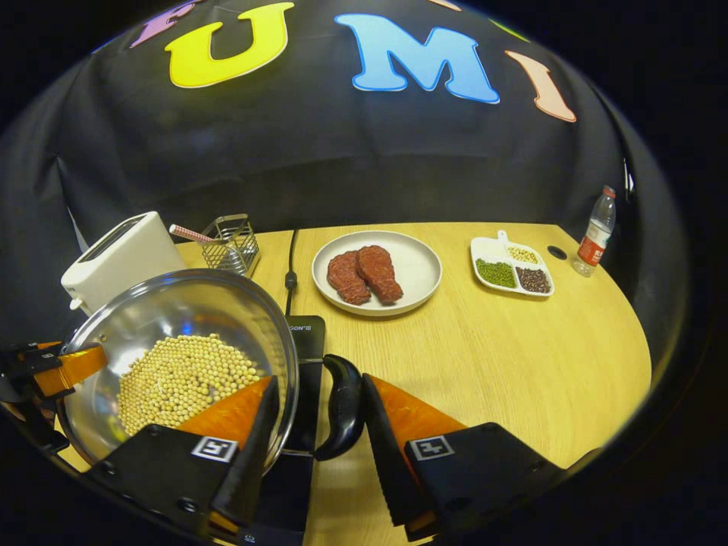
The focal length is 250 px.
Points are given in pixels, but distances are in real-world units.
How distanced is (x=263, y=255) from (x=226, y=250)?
10.1 centimetres

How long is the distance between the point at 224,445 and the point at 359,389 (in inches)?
3.29

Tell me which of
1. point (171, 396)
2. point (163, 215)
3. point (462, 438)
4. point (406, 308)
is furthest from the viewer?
point (163, 215)

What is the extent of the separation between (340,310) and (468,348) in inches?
7.51

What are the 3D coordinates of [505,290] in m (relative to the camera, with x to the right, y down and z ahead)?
(0.238, 0.029, 0.354)

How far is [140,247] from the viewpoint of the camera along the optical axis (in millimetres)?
246

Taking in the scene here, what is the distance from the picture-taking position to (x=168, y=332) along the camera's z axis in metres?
0.197

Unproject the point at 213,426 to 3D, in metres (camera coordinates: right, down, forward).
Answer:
(-0.060, 0.075, 0.068)

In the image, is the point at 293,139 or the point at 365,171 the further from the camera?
the point at 365,171

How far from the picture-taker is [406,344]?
29.9cm

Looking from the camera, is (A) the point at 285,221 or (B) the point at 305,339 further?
(A) the point at 285,221

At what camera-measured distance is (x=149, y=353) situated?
0.172m

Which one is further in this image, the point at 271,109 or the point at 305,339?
the point at 271,109

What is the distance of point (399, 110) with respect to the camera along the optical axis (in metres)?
0.402

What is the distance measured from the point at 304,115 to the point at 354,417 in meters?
0.550

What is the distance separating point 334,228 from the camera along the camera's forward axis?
0.539m

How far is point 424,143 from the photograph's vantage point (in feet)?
1.495

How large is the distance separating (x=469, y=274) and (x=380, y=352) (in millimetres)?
229

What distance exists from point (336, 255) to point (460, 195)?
1.197 ft

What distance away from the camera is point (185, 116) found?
1.059 feet

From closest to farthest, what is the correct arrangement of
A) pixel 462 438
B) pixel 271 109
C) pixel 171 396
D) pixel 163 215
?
1. pixel 462 438
2. pixel 171 396
3. pixel 271 109
4. pixel 163 215

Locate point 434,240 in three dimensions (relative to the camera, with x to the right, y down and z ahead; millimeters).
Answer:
(150, -77, 497)

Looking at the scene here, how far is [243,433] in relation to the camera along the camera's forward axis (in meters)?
0.069
